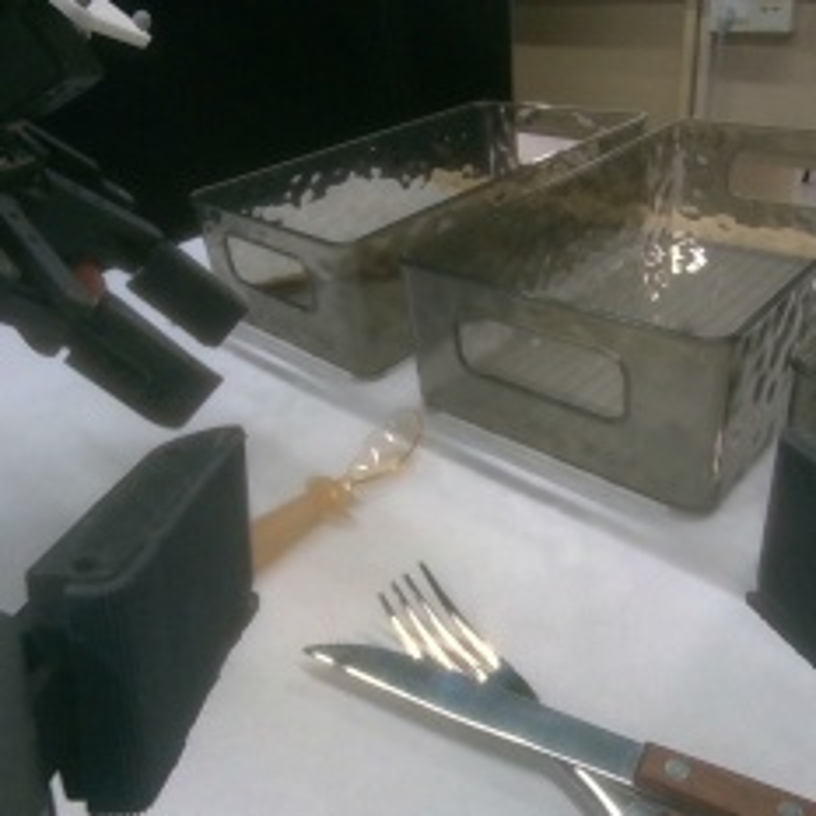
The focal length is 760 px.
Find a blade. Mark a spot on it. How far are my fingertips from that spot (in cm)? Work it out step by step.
Where the fingertips would meet: at (496, 479), depth ≈ 11.2 cm
Blade: at (492, 709), depth ≈ 22.0 cm
Forward = object depth - fingertip depth = 22.0 - 11.2 = 10.8 cm
Right of the fingertips ≈ 0.8 cm
Down from the fingertips ≈ 7.5 cm
Total distance = sqrt(forward^2 + right^2 + down^2) = sqrt(10.8^2 + 0.8^2 + 7.5^2) = 13.2 cm
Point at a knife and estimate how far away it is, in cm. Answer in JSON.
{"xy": [723, 796], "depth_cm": 18.7}
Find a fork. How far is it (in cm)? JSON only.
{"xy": [439, 639], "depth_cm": 25.4}
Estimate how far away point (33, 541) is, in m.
0.320
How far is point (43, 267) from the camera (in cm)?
20.8
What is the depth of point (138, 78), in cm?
103.7
